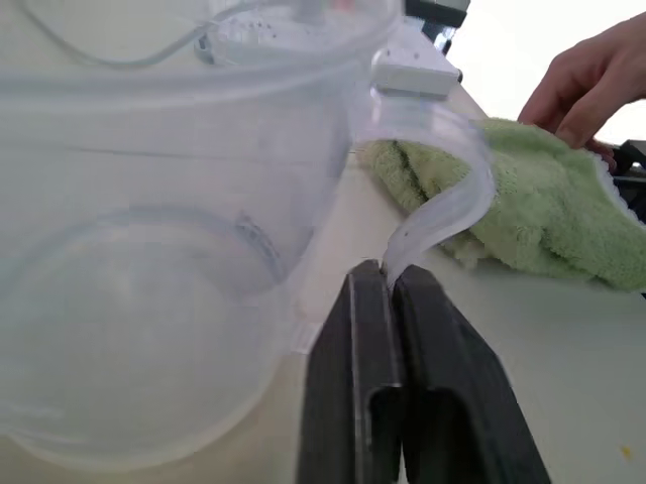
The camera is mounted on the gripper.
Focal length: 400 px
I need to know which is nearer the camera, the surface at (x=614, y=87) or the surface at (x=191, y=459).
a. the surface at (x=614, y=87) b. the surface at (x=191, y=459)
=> b.
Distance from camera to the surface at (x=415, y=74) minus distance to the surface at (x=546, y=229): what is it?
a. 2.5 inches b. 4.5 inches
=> b.
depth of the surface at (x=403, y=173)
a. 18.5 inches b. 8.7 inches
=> b.
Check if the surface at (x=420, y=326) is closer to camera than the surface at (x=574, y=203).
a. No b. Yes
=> b.
